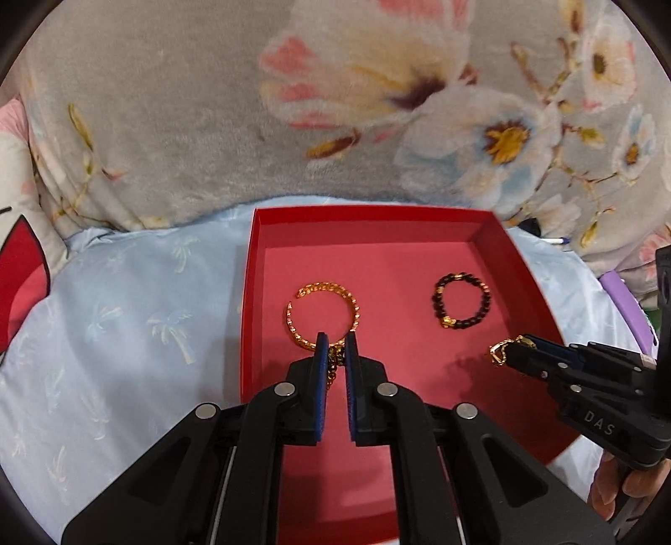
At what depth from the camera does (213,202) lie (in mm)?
272

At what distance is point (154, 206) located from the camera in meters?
0.251

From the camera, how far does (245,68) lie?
15.4 centimetres

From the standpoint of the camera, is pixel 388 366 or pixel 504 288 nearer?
pixel 388 366

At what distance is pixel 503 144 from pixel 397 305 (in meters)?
0.222

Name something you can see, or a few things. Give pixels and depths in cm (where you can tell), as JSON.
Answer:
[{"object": "grey floral blanket", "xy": [335, 105], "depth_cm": 19.6}, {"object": "red tray", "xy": [419, 218], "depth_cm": 23.5}, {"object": "gold open bangle", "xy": [320, 312]}, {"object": "dark bead bracelet", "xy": [461, 300]}, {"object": "gold chain", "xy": [335, 362]}, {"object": "gold watch", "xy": [501, 350], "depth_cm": 15.1}]

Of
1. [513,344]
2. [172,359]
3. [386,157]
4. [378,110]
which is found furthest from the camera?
[386,157]

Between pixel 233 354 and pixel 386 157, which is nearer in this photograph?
pixel 233 354

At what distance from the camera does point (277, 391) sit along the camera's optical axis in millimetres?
71

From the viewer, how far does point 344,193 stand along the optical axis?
287 millimetres

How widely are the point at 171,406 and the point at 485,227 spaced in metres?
0.338

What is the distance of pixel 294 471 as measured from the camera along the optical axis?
129mm

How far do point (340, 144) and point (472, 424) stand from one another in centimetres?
24.7

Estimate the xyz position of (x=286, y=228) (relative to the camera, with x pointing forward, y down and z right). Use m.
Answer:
(0.224, -0.039, -0.044)

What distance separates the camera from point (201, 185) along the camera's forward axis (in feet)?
0.817

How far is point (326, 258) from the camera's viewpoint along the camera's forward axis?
0.775 feet

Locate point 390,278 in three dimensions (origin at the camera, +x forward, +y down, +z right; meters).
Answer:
(0.230, 0.006, 0.049)

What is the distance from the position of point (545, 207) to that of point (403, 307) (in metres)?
0.328
